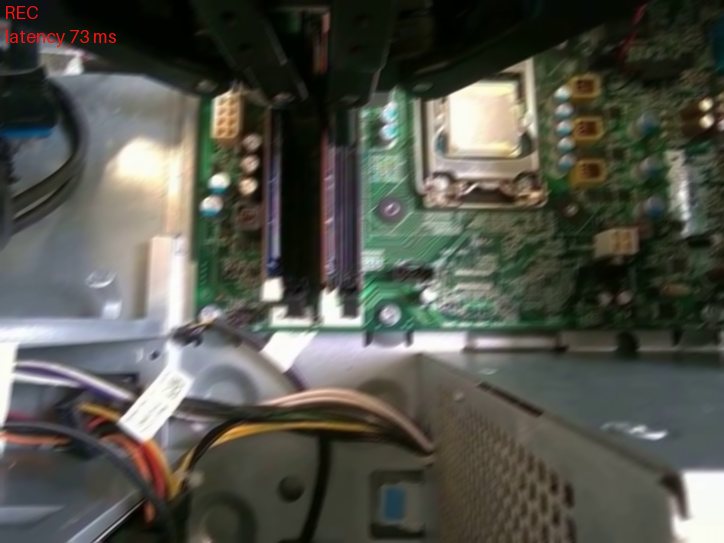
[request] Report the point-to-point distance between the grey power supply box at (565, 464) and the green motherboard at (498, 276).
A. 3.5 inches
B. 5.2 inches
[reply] B
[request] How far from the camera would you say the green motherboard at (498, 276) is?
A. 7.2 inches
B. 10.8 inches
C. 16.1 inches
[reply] A
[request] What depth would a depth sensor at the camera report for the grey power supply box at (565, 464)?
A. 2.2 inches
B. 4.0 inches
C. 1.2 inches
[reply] A
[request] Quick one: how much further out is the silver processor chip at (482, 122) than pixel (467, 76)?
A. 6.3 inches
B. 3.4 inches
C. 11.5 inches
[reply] B
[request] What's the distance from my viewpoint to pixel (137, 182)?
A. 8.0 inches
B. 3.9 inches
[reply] A
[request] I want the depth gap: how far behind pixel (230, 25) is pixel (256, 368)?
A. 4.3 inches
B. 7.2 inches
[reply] A
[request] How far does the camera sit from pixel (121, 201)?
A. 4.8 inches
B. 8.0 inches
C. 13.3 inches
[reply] B
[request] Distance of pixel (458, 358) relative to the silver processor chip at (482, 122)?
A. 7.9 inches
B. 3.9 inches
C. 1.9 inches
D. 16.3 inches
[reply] B
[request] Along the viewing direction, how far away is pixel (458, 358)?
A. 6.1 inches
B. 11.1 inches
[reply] A
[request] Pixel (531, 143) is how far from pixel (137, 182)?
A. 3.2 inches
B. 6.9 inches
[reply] B
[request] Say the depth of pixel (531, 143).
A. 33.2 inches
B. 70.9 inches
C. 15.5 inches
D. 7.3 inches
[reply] D
